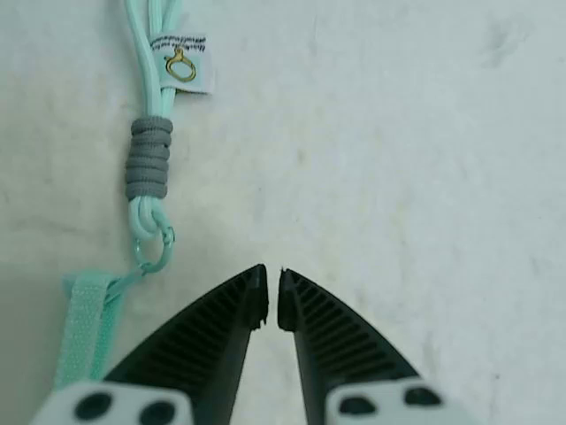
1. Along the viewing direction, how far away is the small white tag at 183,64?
Around 20.2 centimetres.
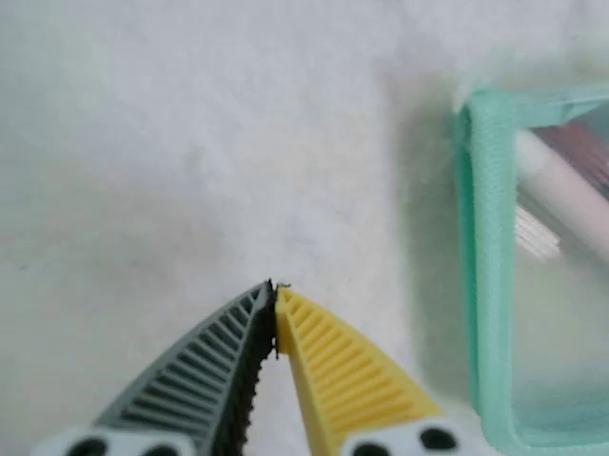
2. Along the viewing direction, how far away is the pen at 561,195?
Around 14.4 centimetres.
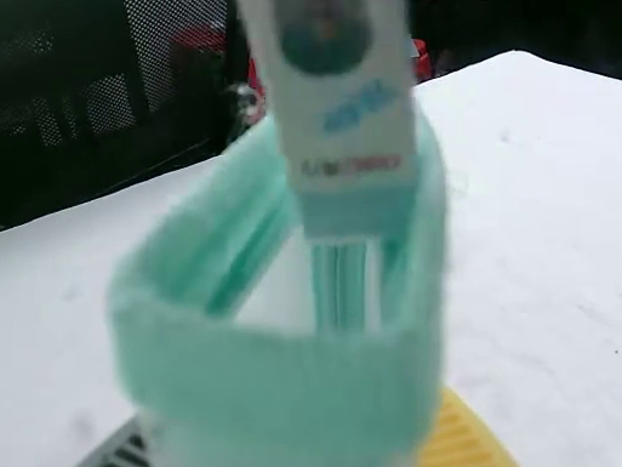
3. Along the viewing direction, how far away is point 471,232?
Around 41.6 centimetres.
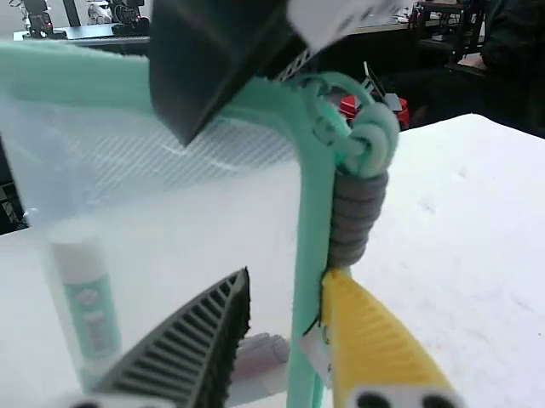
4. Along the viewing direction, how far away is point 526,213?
Around 45.3 centimetres.
